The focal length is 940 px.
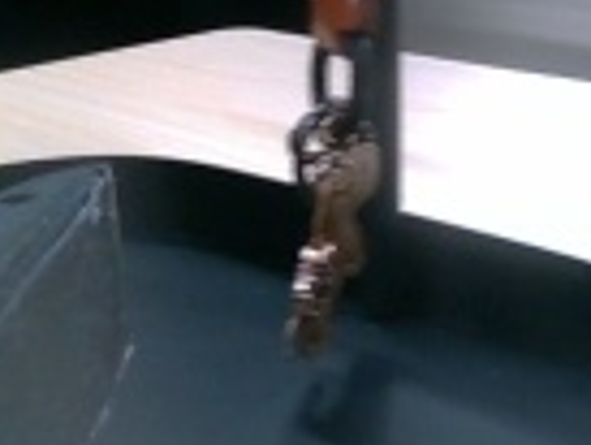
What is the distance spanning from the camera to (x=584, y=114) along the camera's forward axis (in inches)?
19.32

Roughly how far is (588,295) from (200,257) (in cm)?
14.0

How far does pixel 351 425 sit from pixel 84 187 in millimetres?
147

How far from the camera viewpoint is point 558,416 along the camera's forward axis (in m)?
0.226

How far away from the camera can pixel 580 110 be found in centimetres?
49.7

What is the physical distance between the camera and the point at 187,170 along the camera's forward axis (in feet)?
1.069

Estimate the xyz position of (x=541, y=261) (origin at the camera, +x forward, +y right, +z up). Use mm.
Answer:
(243, 65, -10)

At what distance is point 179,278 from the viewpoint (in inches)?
12.35

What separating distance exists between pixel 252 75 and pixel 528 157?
223 mm

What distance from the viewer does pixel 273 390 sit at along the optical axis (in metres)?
0.248

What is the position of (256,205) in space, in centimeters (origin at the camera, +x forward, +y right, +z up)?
(31.1, -1.2, 0.6)

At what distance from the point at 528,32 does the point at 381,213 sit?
144.4 centimetres

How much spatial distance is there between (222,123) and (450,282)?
0.835 ft

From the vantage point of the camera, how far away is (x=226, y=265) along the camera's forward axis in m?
0.320

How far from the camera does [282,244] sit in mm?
308

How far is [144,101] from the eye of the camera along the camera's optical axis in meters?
0.544

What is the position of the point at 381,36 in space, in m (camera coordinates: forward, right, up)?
(0.248, 0.024, 0.050)
